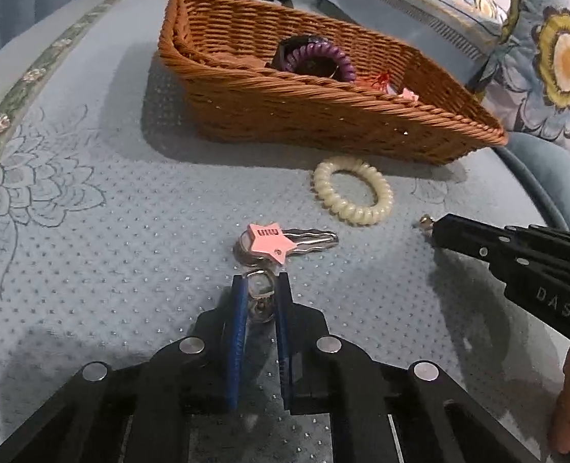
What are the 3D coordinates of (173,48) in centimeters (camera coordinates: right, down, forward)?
(-5.5, -9.1, 13.1)

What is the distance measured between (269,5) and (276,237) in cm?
24.9

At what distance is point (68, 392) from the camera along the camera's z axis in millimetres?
51

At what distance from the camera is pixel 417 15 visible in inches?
22.19

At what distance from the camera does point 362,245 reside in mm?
172

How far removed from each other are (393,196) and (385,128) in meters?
0.047

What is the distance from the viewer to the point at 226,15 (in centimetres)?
24.6

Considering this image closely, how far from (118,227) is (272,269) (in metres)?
0.075

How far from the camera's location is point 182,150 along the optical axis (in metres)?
0.176

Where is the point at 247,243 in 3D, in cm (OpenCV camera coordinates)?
(-1.6, 0.5, 13.9)

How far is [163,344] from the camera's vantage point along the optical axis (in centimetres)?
10.7

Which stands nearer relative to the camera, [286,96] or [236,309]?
[236,309]

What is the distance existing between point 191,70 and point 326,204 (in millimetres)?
104

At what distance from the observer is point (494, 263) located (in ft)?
0.445

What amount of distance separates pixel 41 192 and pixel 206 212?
0.092 metres

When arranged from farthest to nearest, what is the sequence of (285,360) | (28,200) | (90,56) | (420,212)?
1. (90,56)
2. (420,212)
3. (28,200)
4. (285,360)

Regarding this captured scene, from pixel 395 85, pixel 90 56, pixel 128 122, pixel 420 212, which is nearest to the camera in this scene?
pixel 128 122

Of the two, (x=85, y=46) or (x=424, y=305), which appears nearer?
(x=424, y=305)

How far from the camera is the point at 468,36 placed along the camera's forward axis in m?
0.461

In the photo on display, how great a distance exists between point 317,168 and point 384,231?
0.186 feet

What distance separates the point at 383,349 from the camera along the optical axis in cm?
13.4

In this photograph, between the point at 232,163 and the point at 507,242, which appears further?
the point at 232,163

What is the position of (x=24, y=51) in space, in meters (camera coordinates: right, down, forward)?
(-0.307, -0.209, 0.228)
